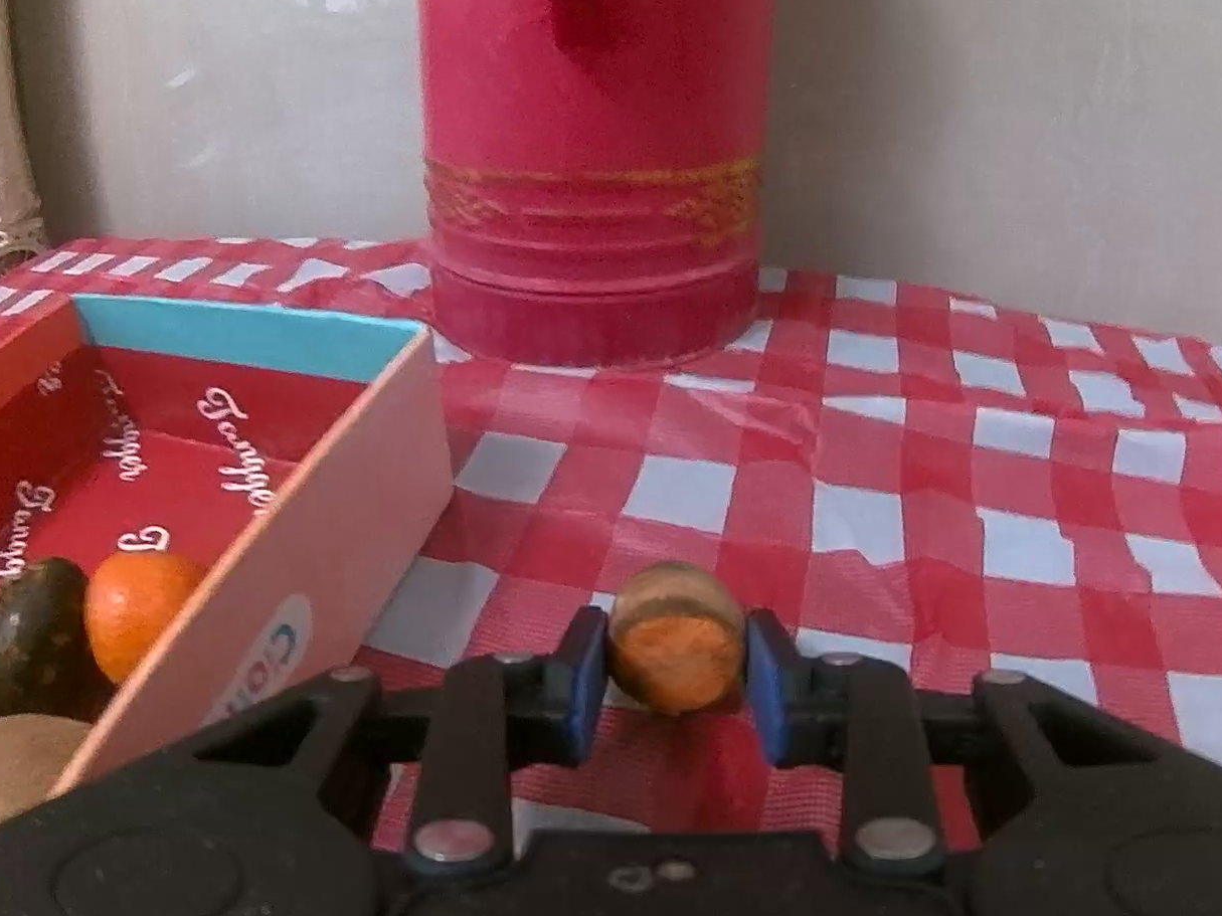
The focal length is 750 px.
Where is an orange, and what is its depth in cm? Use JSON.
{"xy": [135, 599], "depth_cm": 13.2}
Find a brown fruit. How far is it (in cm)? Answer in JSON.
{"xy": [677, 621], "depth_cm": 12.5}
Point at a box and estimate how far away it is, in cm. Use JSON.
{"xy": [275, 444], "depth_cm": 22.6}
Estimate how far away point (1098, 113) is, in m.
0.32
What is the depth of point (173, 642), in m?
0.10
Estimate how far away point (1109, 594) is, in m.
0.20
